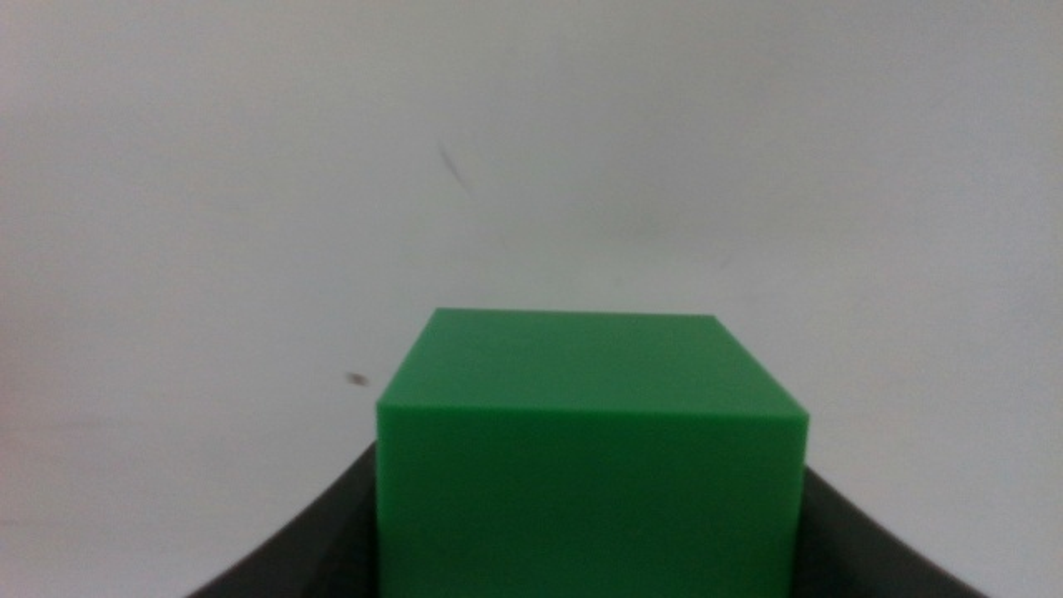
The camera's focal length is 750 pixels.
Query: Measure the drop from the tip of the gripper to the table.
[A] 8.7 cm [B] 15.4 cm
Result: [A]
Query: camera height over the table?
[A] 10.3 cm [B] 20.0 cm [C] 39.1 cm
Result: [B]
